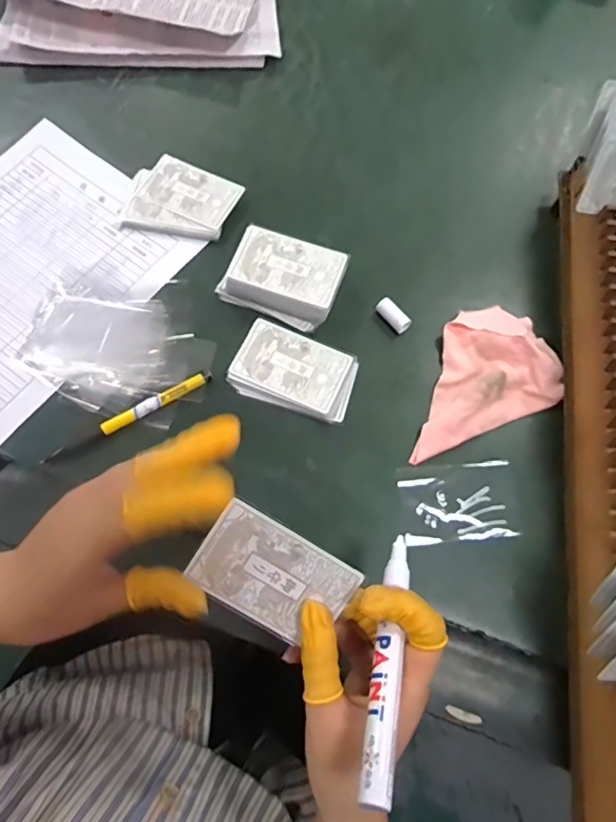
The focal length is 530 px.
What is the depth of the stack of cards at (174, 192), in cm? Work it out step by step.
Edges: (133, 178), (227, 217)
True span across the line of sight: about 9.2 cm
Span in the image = sqrt((227 - 133)^2 + (217 - 178)^2) = 102 px
Depth = focal length * true span / span in the image = 530 * 9.2 / 102 = 47.8 cm
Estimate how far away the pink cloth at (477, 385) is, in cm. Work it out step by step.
Edges: (528, 317), (410, 464)
True span across the line of sight: about 15.0 cm
Span in the image = sqrt((528 - 410)^2 + (464 - 317)^2) = 189 px
Depth = focal length * true span / span in the image = 530 * 15.0 / 189 = 42.1 cm
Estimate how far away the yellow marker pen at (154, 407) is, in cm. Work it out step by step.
Edges: (100, 432), (210, 374)
True span across the line of sight: about 9.6 cm
Span in the image = sqrt((210 - 100)^2 + (432 - 374)^2) = 124 px
Depth = focal length * true span / span in the image = 530 * 9.6 / 124 = 41.0 cm
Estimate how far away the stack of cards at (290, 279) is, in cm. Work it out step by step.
Edges: (232, 257), (335, 297)
True span across the line of sight: about 9.2 cm
Span in the image = sqrt((335 - 232)^2 + (297 - 257)^2) = 110 px
Depth = focal length * true span / span in the image = 530 * 9.2 / 110 = 44.3 cm
